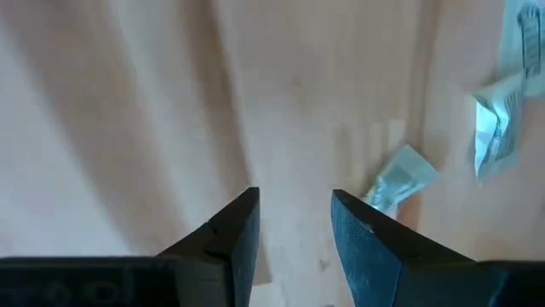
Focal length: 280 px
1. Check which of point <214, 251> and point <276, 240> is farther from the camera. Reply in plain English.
Point <276, 240> is the farther one.
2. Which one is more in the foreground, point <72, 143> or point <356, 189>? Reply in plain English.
Closer: point <72, 143>
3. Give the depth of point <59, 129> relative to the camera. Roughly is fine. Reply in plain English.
I'd estimate 13 cm.
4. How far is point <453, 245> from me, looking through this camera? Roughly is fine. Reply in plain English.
Point <453, 245> sits about 20 cm away.
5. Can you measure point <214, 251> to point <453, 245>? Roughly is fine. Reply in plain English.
My estimate is 20 cm.
